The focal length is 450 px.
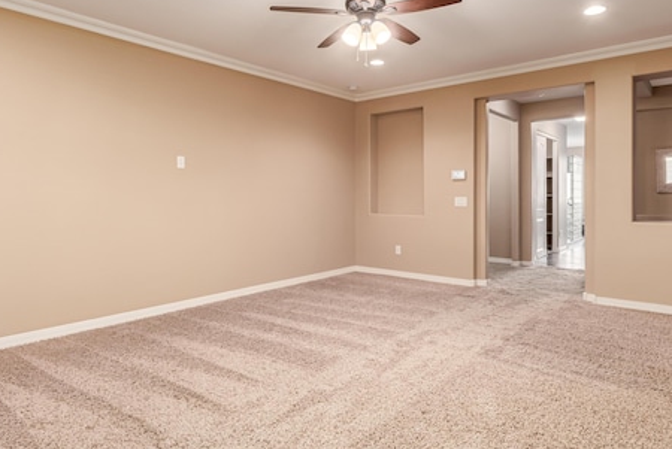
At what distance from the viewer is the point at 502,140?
24.3 feet

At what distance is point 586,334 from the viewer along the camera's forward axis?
11.7 feet

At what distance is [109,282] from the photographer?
4.13 metres

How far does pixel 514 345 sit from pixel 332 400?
1.59 meters

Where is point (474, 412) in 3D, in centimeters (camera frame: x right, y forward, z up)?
(72, 235, -97)

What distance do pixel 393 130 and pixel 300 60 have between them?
210cm

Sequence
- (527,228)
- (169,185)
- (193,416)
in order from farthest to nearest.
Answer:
(527,228)
(169,185)
(193,416)

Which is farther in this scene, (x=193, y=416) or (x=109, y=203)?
(x=109, y=203)

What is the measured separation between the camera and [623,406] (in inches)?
92.8

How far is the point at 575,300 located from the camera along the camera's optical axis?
474cm

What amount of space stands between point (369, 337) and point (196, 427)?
1.62 meters

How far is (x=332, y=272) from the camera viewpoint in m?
6.29

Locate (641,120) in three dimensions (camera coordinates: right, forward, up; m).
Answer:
(4.27, 5.98, 1.46)

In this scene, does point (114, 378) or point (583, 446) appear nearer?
point (583, 446)

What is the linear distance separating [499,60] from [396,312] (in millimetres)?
2950

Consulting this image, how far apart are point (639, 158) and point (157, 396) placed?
6.57 meters

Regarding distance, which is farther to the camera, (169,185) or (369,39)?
(169,185)

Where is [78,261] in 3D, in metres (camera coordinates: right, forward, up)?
(-2.15, 3.93, -0.30)

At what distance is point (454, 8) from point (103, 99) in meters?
3.10

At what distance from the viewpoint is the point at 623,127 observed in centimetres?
430

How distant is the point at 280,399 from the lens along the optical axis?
258cm

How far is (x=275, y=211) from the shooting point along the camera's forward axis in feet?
18.2

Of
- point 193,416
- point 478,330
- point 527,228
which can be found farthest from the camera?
point 527,228
